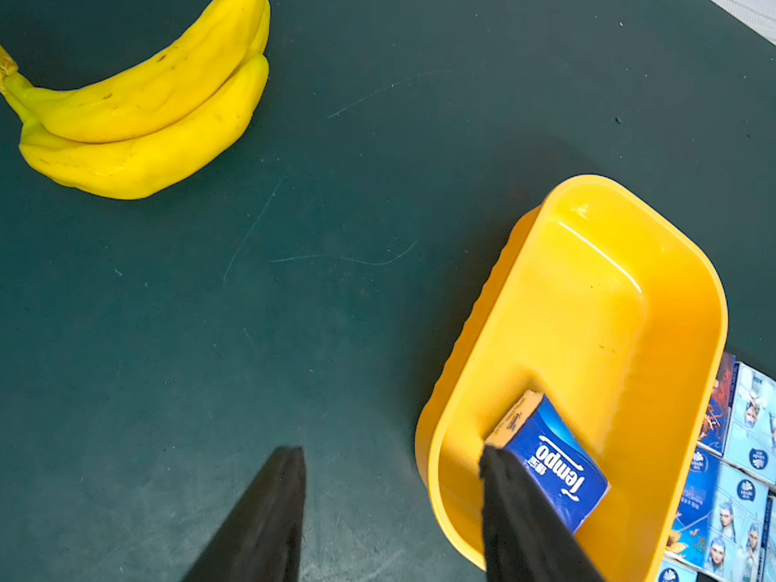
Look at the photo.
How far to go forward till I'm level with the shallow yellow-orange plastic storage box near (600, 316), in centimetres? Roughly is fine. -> around 22cm
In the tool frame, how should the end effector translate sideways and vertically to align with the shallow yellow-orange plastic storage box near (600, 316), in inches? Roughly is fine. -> 6in right and 5in down
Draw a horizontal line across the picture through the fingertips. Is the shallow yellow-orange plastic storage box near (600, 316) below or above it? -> above
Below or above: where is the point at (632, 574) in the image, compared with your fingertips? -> below
